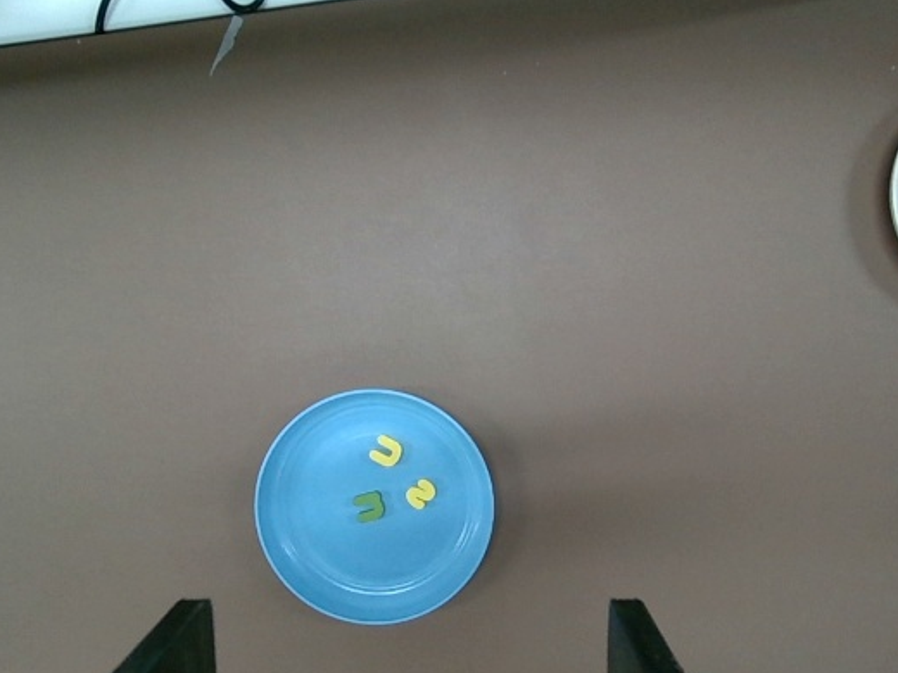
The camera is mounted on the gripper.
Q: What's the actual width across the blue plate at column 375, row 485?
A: 7.8 inches
